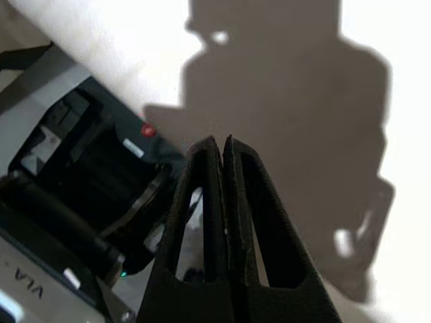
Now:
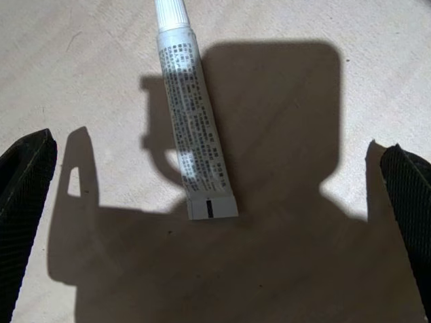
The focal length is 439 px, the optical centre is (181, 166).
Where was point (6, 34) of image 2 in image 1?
out of view
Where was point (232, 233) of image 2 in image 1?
out of view
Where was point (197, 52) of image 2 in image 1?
out of view
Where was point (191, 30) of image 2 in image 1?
out of view
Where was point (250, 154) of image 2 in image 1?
out of view
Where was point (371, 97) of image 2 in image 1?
out of view
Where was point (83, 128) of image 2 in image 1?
out of view
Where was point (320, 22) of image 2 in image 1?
out of view
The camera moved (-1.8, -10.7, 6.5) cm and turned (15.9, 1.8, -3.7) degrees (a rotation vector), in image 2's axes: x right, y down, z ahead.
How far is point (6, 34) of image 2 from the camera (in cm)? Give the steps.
In image 1: out of view, so can't triangulate
Estimated depth ~ 16.0 cm
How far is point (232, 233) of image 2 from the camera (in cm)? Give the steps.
In image 1: out of view, so can't triangulate
Estimated depth ~ 14.9 cm
